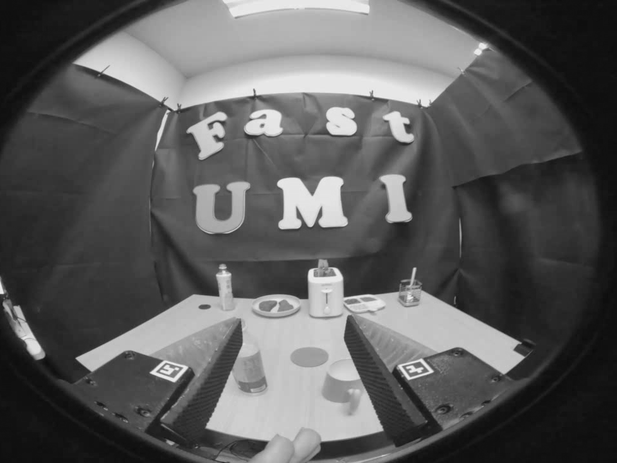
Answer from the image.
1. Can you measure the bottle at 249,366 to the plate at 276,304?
Looks like 55 cm.
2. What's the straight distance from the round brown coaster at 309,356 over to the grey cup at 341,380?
Just about 21 cm.
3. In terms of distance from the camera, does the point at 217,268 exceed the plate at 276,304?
yes
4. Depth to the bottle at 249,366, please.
25 cm from the camera.
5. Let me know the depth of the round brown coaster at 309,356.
It's 42 cm away.
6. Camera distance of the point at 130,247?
Roughly 75 cm from the viewpoint.
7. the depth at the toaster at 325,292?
Depth: 67 cm.
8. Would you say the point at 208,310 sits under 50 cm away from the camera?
no
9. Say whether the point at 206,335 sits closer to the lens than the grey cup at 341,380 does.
yes
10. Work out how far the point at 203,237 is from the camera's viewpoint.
Close to 97 cm.
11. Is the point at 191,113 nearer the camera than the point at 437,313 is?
no
